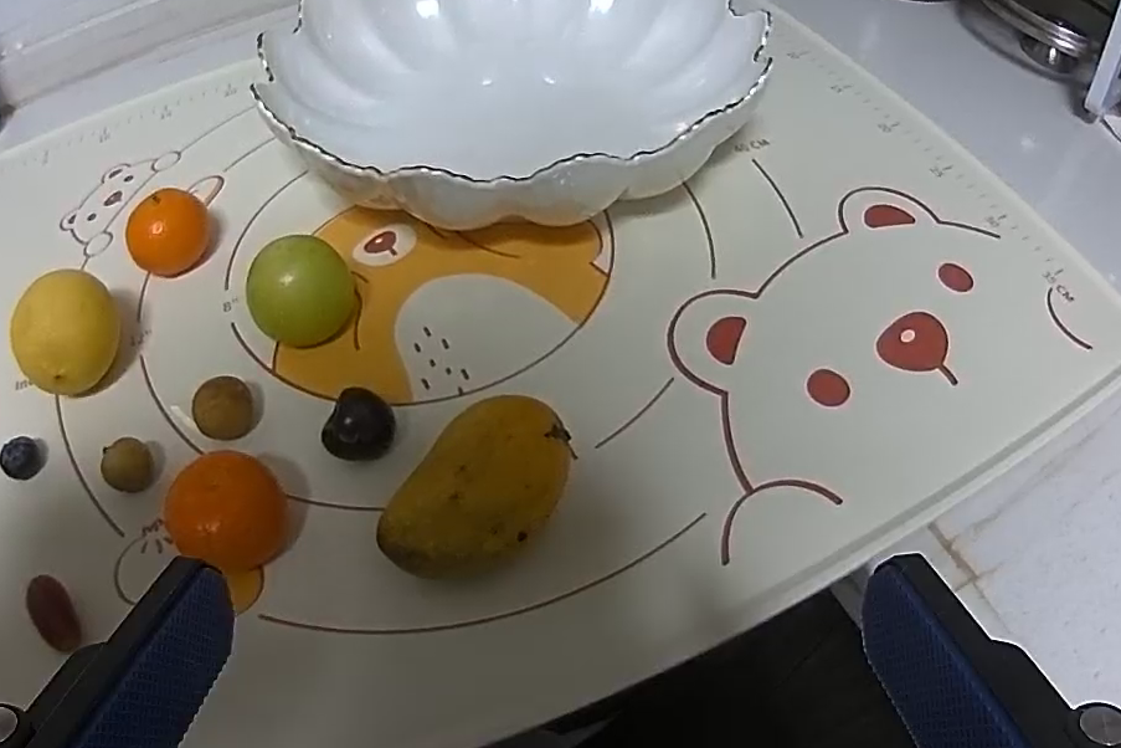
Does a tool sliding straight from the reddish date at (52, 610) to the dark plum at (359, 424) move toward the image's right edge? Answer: yes
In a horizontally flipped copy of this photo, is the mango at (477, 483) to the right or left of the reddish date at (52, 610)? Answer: left
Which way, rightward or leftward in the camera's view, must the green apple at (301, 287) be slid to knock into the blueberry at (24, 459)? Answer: leftward
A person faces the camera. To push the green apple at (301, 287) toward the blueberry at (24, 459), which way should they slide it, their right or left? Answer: right
